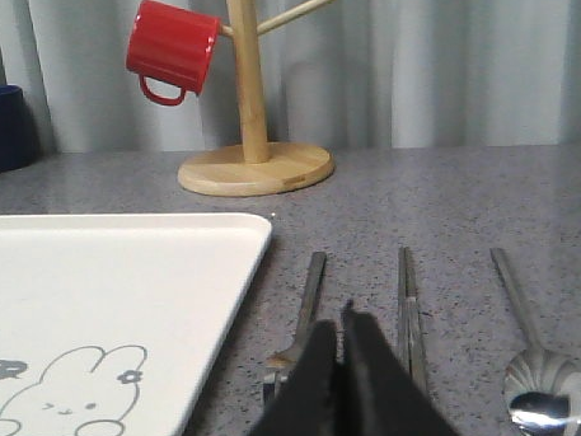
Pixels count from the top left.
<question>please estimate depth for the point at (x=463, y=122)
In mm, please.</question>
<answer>662 mm</answer>
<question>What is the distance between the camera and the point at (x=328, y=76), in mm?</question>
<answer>654 mm</answer>
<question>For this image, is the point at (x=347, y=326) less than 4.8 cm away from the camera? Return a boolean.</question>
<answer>false</answer>
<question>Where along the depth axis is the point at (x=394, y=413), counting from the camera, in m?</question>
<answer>0.080 m</answer>
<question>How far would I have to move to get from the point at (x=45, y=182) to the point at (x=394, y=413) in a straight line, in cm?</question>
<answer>60.7 cm</answer>
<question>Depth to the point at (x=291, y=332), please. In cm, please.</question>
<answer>34.0 cm</answer>
